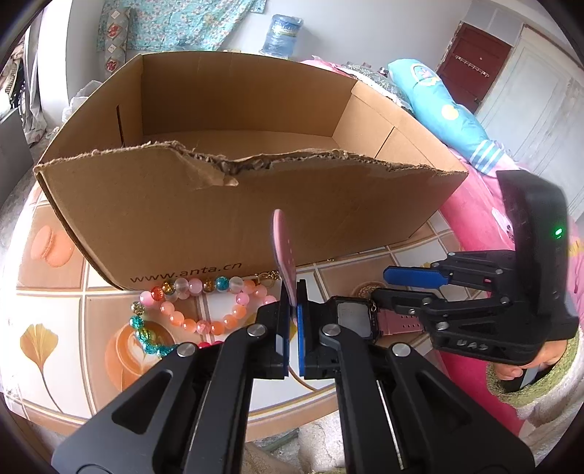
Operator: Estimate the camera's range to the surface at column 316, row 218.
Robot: Its depth is about 0.128 m.
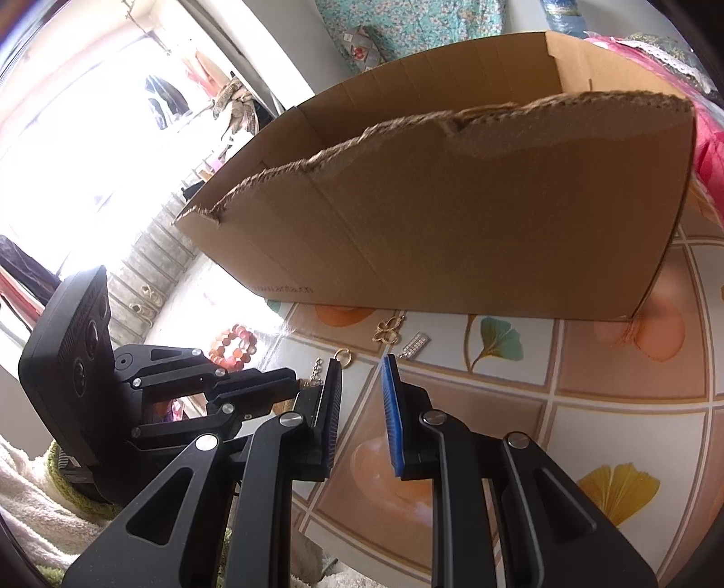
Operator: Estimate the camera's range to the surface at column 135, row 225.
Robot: Its depth is about 1.745 m.
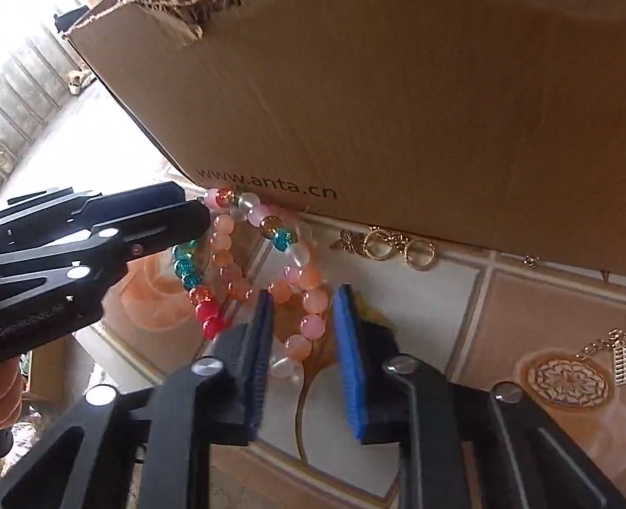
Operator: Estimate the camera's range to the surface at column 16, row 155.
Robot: Its depth is about 1.627 m.
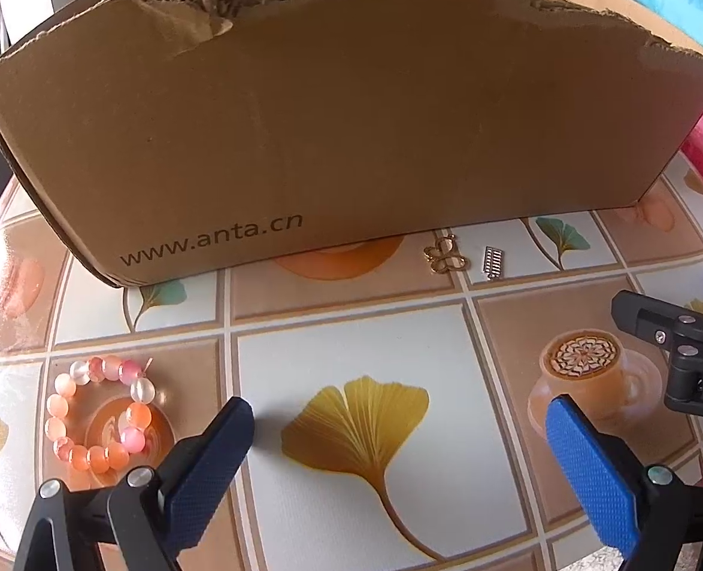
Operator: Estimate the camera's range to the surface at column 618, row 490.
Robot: Its depth is about 0.054 m.
